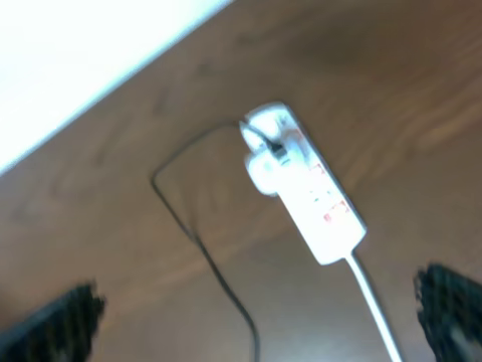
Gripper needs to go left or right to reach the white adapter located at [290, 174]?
Right, no doubt.
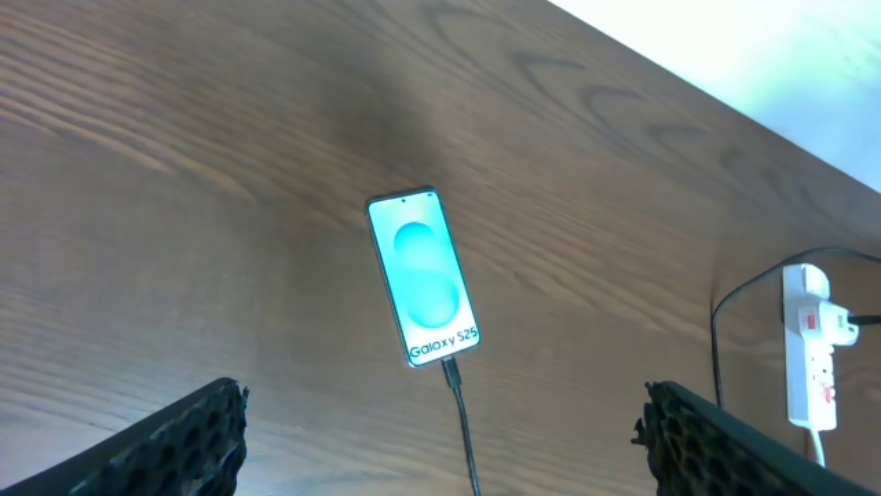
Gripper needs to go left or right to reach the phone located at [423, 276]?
Left, no doubt.
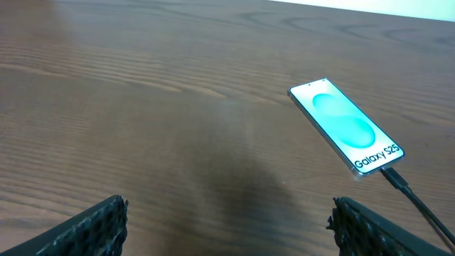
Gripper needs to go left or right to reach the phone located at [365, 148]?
Right, no doubt.
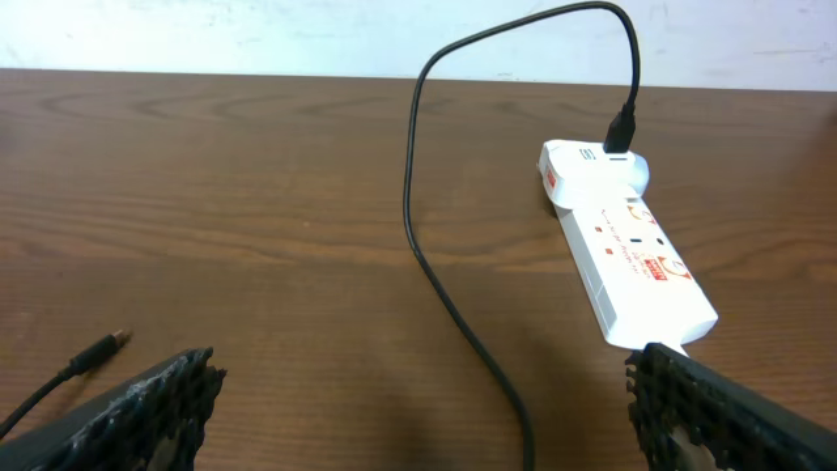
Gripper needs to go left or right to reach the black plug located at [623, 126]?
Right, no doubt.
